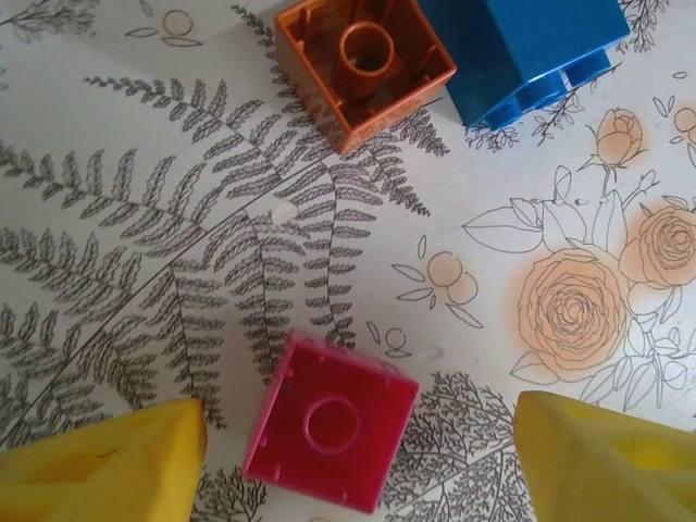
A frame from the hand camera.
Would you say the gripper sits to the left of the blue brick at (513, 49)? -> yes
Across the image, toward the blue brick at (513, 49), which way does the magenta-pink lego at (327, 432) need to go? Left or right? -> right
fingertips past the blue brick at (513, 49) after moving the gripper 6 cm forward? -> yes
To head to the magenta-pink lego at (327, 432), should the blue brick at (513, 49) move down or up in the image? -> down
